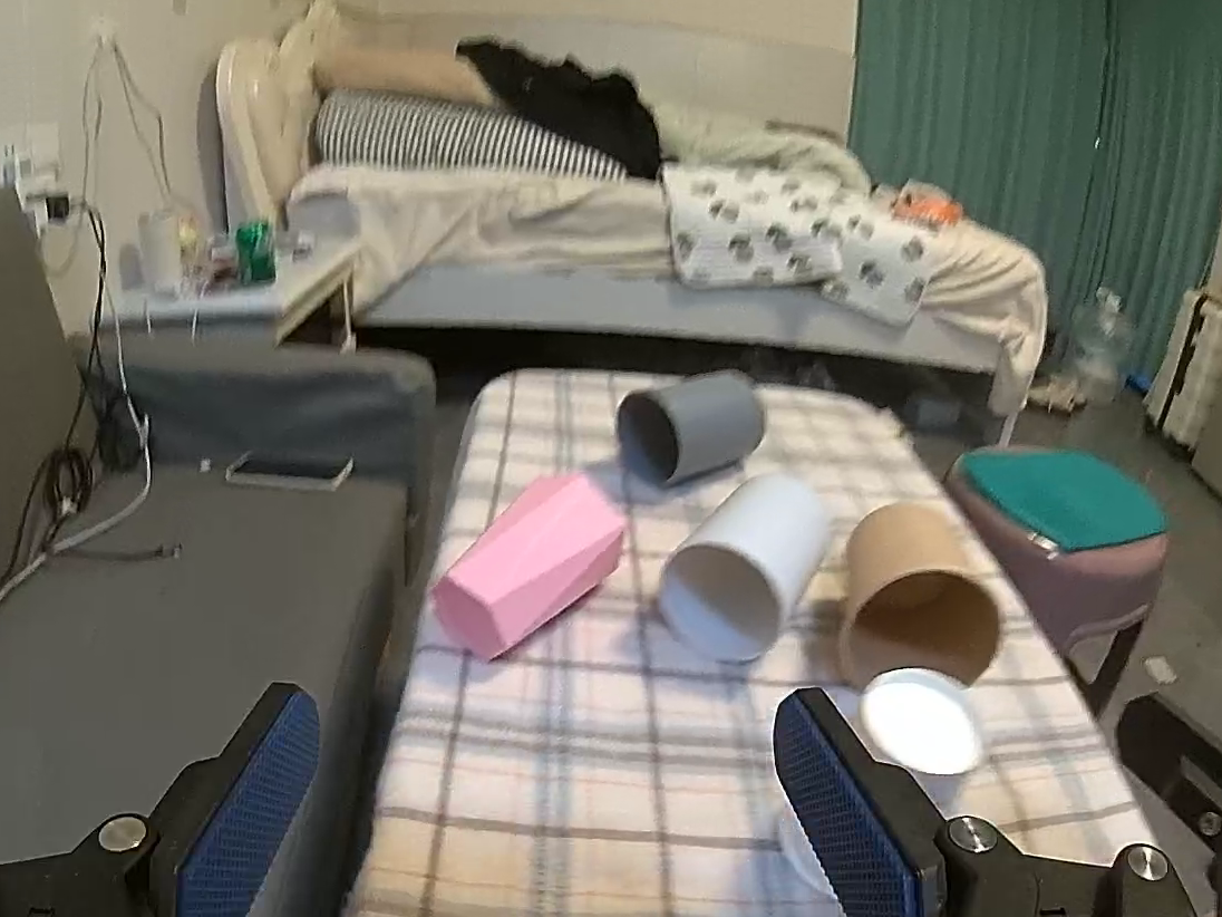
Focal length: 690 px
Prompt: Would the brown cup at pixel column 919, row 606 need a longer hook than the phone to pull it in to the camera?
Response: no

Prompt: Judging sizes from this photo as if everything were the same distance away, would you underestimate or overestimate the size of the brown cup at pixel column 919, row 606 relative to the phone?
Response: overestimate

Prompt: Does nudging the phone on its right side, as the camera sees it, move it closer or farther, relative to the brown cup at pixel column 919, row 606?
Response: farther

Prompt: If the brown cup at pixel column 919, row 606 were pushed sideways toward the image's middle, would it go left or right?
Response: left

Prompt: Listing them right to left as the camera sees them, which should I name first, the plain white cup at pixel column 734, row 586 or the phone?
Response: the plain white cup

